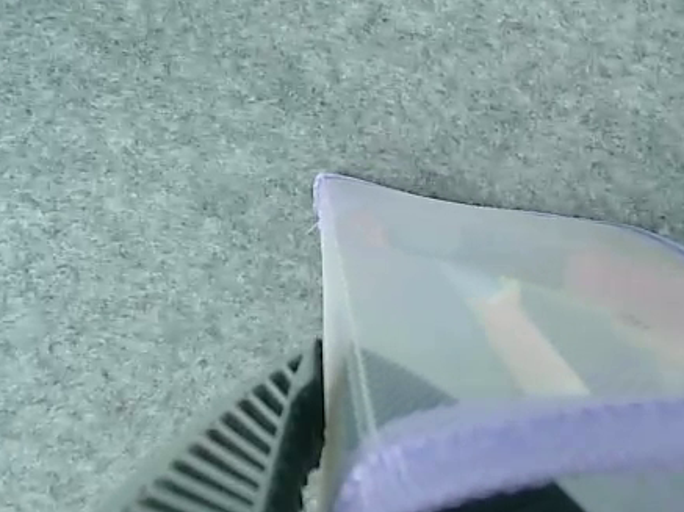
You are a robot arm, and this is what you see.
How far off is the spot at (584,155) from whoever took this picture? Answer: 28.6 centimetres
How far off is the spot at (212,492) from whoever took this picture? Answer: 9.5 centimetres
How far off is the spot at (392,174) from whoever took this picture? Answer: 28.4 centimetres
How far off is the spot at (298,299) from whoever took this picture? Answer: 27.7 centimetres
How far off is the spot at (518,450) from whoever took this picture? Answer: 9.0 centimetres
